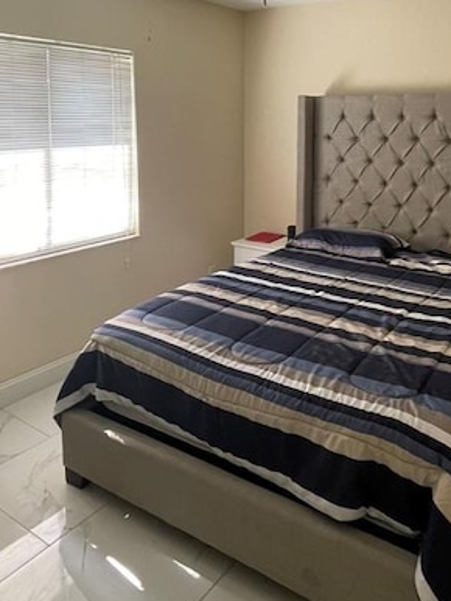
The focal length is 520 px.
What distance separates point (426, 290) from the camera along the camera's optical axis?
270 cm

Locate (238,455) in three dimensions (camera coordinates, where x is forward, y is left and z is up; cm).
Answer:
(191, -6, -48)

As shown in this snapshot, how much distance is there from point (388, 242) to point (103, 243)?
183 centimetres

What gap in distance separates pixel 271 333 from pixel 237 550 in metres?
0.73

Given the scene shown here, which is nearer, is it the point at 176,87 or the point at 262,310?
the point at 262,310

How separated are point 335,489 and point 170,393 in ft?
2.23

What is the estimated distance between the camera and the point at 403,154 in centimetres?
325

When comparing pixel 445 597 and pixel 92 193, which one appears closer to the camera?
pixel 445 597

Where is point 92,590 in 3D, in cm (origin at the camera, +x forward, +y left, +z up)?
(210, 43, -93)

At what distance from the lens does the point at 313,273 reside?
9.82 feet

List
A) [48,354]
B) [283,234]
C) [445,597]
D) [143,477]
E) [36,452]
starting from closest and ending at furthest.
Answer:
[445,597]
[143,477]
[36,452]
[48,354]
[283,234]

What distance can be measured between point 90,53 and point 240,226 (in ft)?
6.39

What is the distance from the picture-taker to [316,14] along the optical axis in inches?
137

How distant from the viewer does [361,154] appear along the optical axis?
341 cm

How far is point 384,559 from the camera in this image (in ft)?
5.41

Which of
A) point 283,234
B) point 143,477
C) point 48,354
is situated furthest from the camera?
point 283,234

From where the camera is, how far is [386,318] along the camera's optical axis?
236cm

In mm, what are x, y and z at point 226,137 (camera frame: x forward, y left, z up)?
(4064, -11, 1353)

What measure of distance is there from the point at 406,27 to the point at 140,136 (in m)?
1.98

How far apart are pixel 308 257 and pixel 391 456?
71.6 inches

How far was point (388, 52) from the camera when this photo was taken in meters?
3.26

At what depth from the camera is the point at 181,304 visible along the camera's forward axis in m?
2.50

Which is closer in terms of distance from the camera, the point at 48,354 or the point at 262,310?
the point at 262,310
